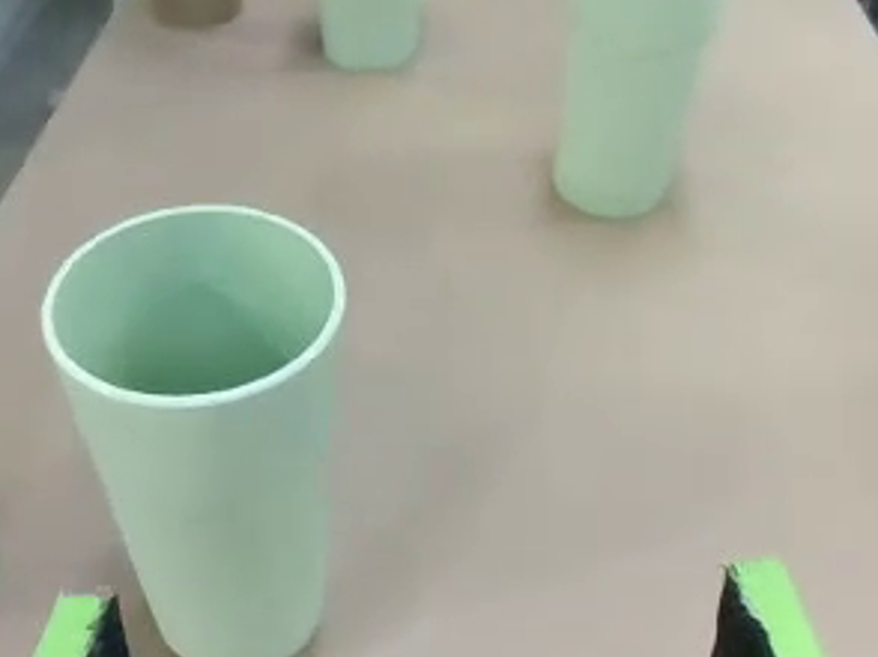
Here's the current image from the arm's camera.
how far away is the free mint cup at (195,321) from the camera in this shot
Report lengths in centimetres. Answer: 37
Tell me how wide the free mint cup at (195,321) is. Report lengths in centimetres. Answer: 8
